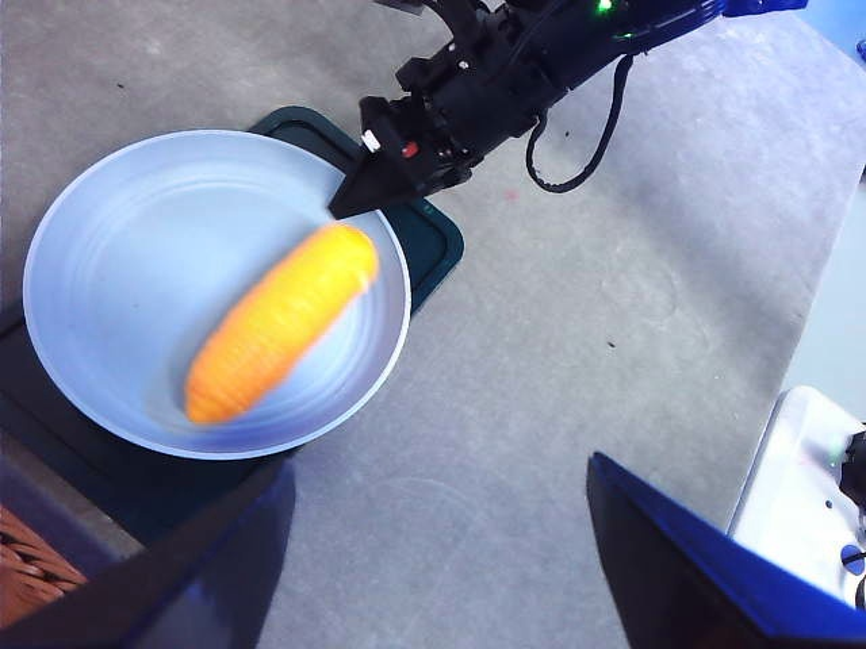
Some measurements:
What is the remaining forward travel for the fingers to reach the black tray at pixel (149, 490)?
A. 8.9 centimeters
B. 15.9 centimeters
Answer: B.
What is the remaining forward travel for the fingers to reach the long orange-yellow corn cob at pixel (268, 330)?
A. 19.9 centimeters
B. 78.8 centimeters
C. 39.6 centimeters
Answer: A.
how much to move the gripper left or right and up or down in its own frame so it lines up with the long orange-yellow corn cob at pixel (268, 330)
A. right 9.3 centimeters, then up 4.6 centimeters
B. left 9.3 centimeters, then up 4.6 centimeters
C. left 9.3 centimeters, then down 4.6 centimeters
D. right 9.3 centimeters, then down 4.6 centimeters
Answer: C.
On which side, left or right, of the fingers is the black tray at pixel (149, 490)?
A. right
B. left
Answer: B.
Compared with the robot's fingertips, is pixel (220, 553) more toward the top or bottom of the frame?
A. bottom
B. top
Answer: A.
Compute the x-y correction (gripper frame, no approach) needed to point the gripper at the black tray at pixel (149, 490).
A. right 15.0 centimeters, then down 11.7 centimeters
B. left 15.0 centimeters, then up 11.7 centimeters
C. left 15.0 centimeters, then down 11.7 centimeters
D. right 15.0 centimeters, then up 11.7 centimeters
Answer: C.
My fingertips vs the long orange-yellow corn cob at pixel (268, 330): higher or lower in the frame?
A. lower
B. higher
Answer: A.
